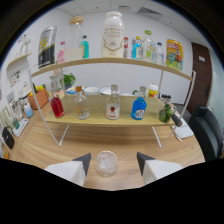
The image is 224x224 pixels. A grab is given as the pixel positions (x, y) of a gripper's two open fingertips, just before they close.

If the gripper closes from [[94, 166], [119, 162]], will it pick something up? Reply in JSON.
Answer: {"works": true}

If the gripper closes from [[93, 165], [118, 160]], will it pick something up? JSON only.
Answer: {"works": true}

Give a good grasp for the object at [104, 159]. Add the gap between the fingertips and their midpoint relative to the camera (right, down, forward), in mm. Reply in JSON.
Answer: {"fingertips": [[92, 165], [120, 164]], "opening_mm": 90, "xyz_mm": [-18, 170, 242]}

